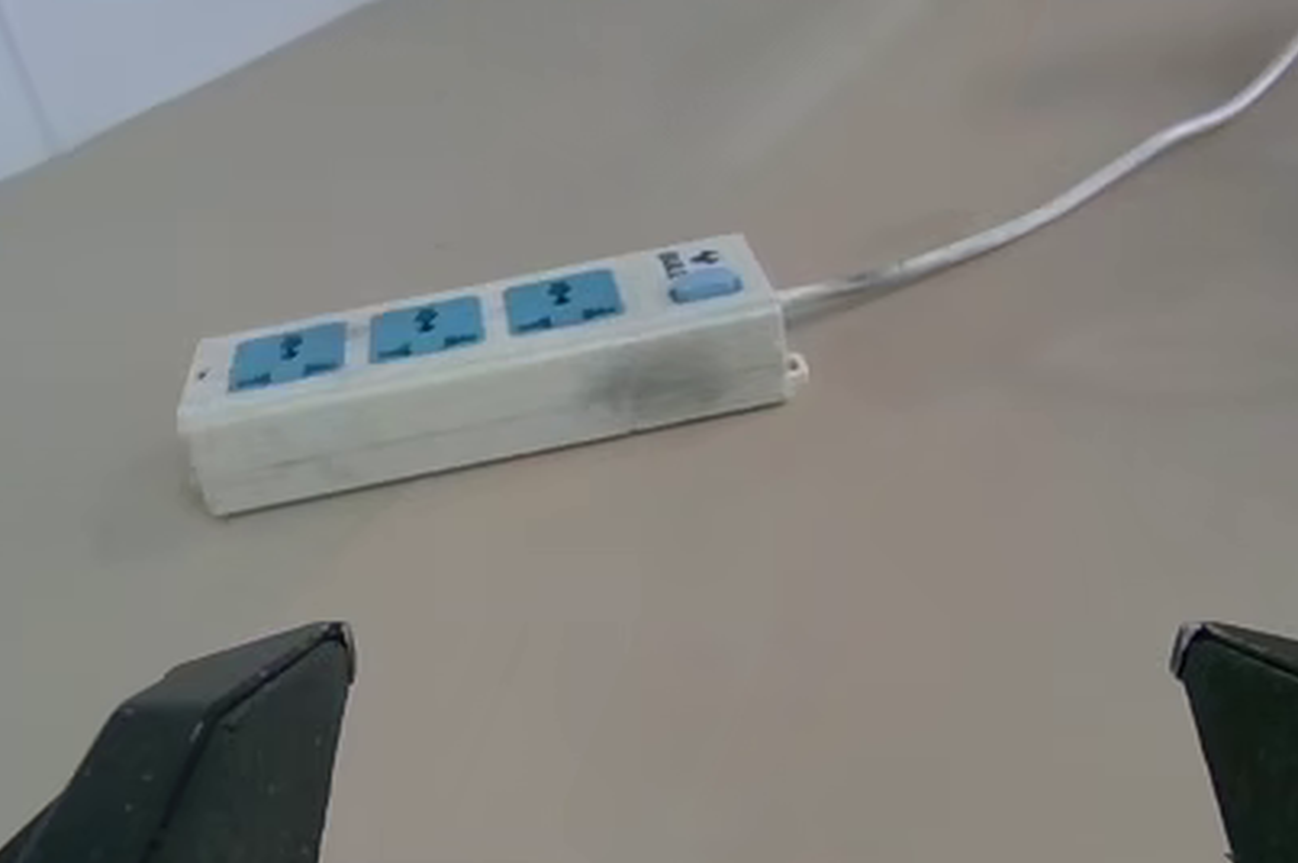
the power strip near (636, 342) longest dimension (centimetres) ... 16
